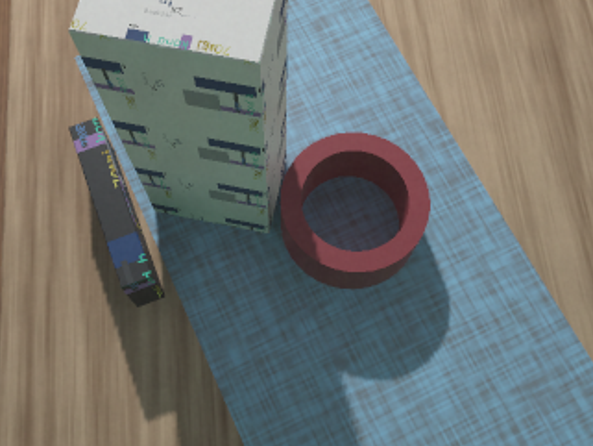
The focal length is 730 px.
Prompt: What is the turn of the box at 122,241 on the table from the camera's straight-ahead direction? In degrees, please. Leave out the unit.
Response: 25

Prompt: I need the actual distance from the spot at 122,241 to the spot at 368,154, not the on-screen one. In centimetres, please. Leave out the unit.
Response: 19

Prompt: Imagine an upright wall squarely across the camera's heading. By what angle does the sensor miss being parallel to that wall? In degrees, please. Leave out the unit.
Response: 71

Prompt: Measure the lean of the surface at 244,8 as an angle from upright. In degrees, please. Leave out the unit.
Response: 90

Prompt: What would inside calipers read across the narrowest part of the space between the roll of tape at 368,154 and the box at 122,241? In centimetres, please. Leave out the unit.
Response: 10

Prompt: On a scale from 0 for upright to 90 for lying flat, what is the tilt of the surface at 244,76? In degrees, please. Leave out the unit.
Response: 0

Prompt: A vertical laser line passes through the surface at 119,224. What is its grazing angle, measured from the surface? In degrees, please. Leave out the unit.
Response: 90

